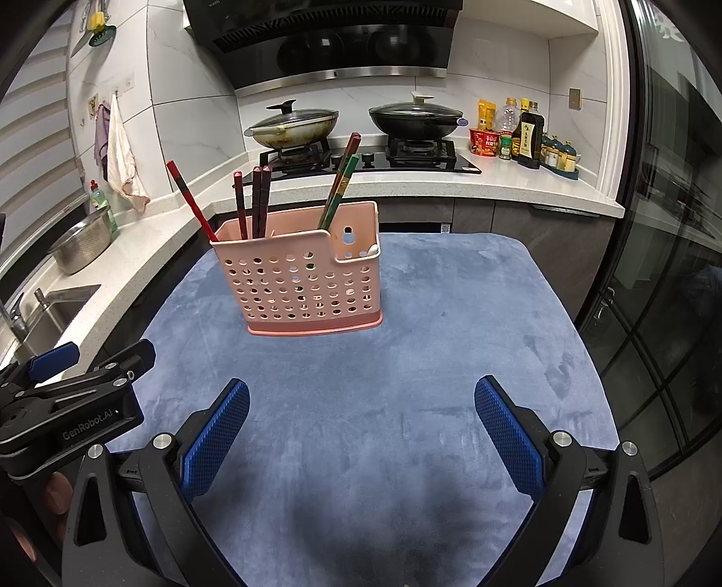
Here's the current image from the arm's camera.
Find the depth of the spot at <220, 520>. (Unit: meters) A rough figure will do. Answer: Approximately 0.18 m.
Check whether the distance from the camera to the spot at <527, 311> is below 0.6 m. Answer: Yes.
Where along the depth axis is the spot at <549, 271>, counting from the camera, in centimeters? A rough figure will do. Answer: Approximately 80 cm.
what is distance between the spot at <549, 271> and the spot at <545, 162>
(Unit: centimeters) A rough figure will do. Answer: Approximately 50 cm.
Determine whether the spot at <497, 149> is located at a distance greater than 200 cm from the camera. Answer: No.
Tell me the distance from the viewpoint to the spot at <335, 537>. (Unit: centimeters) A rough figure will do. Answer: Approximately 18 cm.
